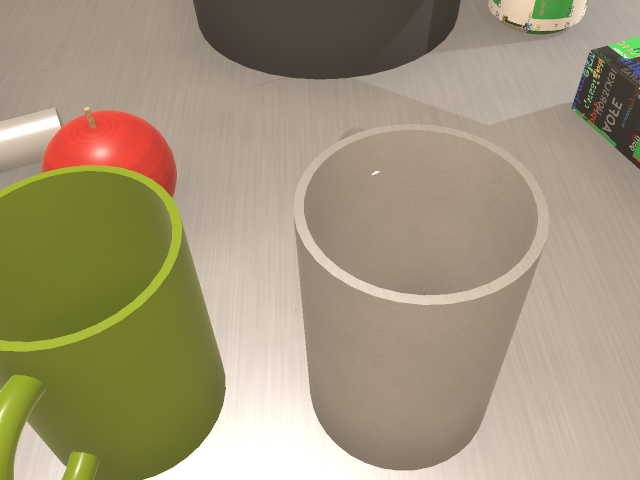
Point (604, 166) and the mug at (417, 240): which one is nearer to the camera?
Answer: mug at (417, 240)
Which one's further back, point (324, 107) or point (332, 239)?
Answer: point (324, 107)
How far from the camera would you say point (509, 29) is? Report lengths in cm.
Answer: 44.0
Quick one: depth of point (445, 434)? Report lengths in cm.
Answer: 21.8
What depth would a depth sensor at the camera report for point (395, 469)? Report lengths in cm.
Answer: 23.6
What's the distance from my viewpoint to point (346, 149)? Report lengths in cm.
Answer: 20.1
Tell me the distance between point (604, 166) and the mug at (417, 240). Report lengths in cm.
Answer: 16.1
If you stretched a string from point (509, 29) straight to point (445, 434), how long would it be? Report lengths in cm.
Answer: 32.1
